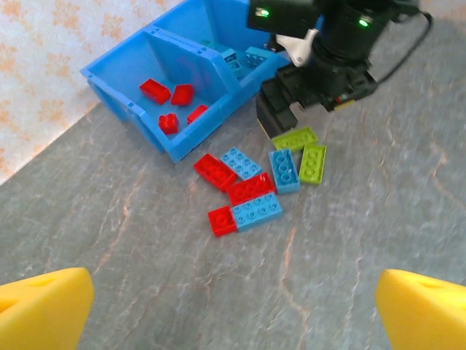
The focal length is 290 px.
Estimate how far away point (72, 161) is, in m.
0.545
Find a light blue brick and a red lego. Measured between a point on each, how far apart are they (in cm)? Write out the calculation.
Light blue brick: at (263, 209), depth ~ 38.4 cm
Red lego: at (215, 173), depth ~ 43.4 cm
Difference across the image ~ 8.2 cm
Depth difference = 43.4 - 38.4 = 5.0 cm
Distance = sqrt(difference across the image**2 + depth difference**2) = sqrt(8.2**2 + 5.0**2) = 9.6 cm
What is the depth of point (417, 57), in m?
0.510
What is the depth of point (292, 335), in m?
0.314
